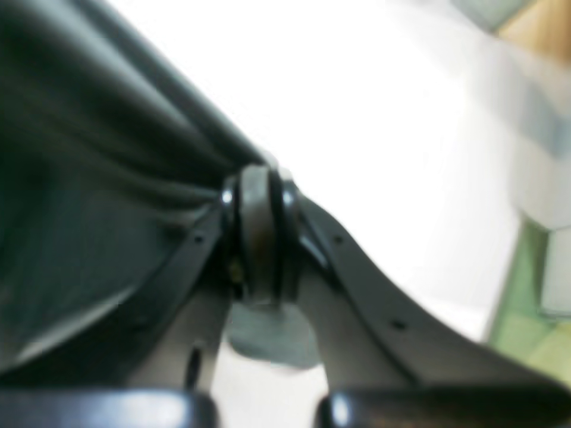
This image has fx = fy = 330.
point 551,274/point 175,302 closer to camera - Point 175,302.
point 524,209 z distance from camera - 40.6 centimeters.
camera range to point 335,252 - 7.9 centimeters.
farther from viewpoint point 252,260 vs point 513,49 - Point 513,49.
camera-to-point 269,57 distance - 33.1 centimeters.
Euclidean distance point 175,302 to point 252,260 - 3.6 centimeters.
